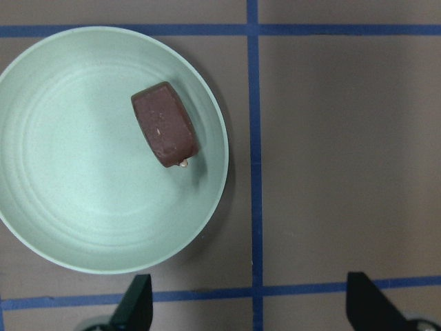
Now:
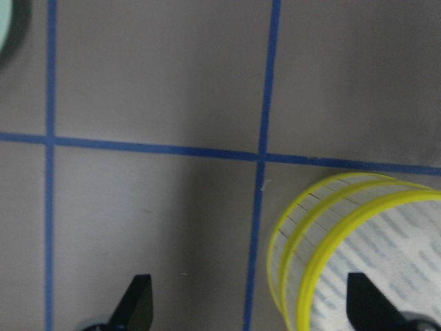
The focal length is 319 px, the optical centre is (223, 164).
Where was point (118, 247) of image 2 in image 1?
out of view
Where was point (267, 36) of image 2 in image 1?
out of view
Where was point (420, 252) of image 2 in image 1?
out of view
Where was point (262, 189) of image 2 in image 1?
out of view
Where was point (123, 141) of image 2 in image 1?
hidden
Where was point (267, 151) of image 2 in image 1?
out of view
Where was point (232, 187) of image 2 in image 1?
out of view
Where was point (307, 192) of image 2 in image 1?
out of view
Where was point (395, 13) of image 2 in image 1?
out of view
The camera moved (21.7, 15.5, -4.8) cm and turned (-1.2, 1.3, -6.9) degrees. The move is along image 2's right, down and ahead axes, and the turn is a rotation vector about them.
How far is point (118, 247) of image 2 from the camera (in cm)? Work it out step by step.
Match in image 1: out of view, so can't triangulate
Depth ≈ 37.8 cm
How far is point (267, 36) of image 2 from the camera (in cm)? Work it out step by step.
Match in image 1: out of view, so can't triangulate
Depth ≈ 36.0 cm
